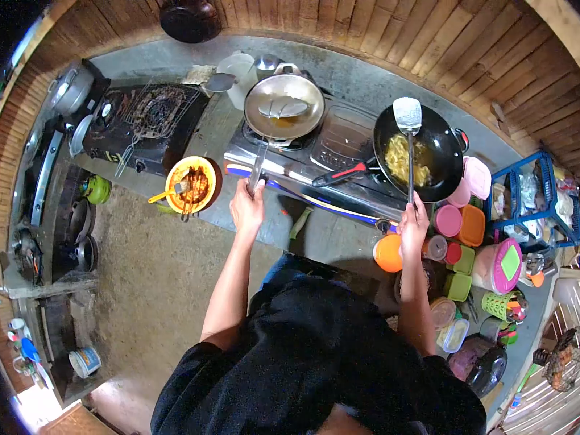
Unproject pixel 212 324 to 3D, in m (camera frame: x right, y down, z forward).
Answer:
(-0.149, 0.198, 0.363)

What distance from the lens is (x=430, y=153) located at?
0.598 meters

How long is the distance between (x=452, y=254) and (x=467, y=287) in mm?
182

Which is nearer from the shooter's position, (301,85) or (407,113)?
(407,113)

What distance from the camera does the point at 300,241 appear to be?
0.755 m

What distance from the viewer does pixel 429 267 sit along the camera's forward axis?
710 mm

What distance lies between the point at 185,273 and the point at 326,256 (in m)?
1.126

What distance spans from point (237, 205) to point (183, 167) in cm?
45.5

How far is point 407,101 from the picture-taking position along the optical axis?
0.454m

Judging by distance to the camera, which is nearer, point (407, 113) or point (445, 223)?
point (407, 113)

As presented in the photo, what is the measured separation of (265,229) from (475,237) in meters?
0.804

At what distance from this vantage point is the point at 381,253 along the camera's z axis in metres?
0.669

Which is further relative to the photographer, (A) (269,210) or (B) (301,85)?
(A) (269,210)

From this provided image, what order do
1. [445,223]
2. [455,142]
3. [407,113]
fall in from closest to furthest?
1. [407,113]
2. [455,142]
3. [445,223]

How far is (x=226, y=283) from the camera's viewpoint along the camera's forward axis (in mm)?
403

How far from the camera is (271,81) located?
0.593 m

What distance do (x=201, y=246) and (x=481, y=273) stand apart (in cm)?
158.3

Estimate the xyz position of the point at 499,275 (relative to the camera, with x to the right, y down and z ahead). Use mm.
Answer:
(751, 205, 511)

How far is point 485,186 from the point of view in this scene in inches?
25.67

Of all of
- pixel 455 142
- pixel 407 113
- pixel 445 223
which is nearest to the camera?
pixel 407 113

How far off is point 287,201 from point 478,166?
80.3 cm

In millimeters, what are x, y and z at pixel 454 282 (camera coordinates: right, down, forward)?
(628, 245, 653)

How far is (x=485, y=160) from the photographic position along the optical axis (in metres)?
0.644
